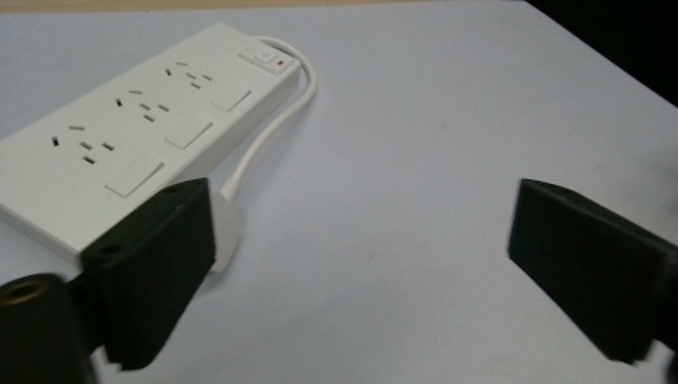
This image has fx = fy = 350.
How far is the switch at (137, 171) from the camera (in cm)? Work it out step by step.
True size: about 2.9 cm
Edge pixels: (114, 191), (156, 156)
Size in the image = sqrt((156 - 114)^2 + (191 - 156)^2) = 55 px
Distance from the camera = focal length * true size / size in the image = 350 * 2.9 / 55 = 18.5 cm
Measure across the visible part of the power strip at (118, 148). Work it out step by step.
True size: about 20.6 cm
Edge pixels: (8, 219), (272, 50)
Size in the image = sqrt((272 - 8)^2 + (219 - 50)^2) = 313 px
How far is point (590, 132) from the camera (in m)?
0.391
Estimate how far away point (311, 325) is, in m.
0.189
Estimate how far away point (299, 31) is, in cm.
36.9
